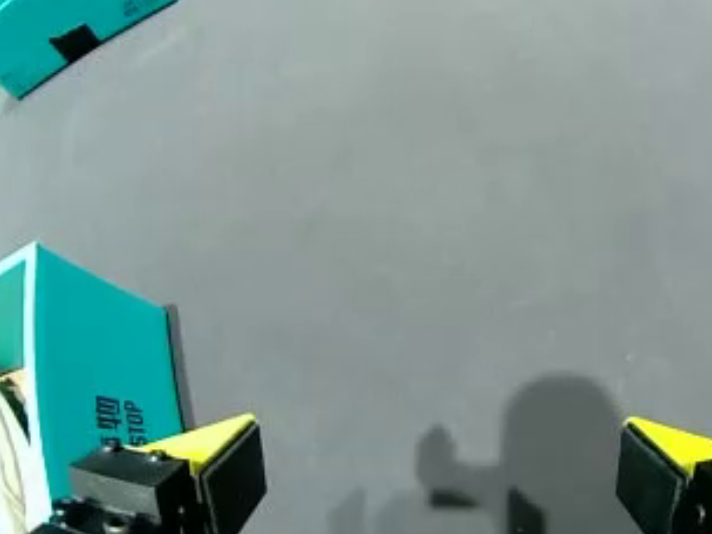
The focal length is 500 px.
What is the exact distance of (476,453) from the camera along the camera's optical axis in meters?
0.28

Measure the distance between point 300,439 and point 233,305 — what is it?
10.9 centimetres

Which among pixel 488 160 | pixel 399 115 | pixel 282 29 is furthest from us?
pixel 282 29

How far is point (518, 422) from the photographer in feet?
0.91

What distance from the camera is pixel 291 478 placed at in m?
0.31

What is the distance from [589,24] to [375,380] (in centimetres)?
34.3

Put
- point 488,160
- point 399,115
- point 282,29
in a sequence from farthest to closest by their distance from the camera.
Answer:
1. point 282,29
2. point 399,115
3. point 488,160

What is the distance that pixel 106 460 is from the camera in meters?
0.08

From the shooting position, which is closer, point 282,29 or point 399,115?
point 399,115

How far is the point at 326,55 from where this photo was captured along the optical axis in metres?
0.42

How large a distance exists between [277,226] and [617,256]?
0.24 metres

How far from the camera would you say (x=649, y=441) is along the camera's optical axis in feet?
0.28

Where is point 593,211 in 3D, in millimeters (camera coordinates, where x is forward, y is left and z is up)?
(307, -160, 37)

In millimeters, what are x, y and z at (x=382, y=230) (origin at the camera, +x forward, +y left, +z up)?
(345, -19, 25)

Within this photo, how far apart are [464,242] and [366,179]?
0.293 ft

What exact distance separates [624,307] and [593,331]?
0.085 ft

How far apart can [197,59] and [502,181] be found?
1.126ft

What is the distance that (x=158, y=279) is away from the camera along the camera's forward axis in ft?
1.27

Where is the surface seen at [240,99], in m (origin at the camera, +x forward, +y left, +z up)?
(0.430, 0.111, 0.150)

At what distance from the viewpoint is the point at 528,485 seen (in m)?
0.26

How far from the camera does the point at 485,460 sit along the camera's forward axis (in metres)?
0.28

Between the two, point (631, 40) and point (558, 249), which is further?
point (631, 40)
